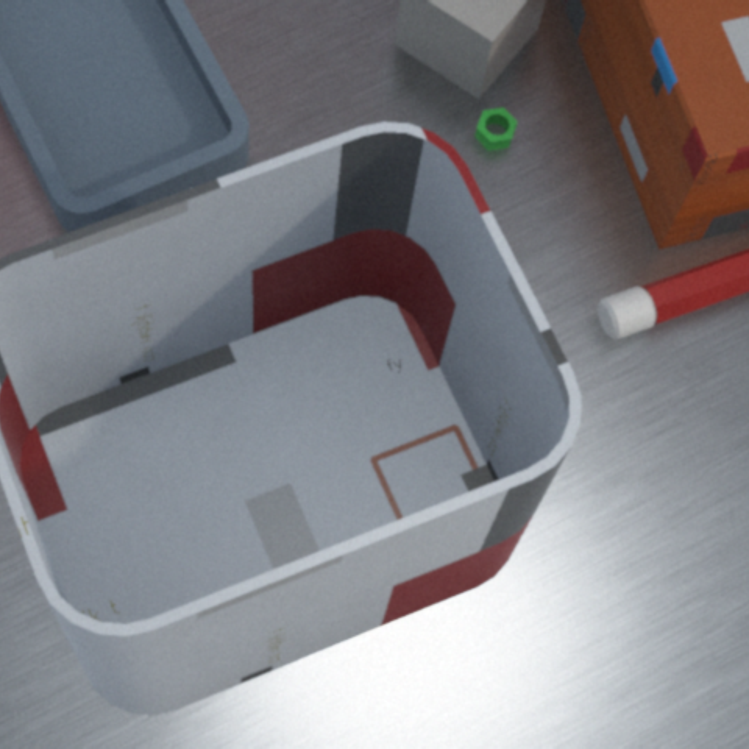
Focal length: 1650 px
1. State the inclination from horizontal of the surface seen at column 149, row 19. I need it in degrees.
0
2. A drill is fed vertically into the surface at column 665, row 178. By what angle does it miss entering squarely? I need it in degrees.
90
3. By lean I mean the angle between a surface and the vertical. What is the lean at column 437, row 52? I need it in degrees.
0
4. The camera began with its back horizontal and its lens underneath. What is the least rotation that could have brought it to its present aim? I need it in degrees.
22
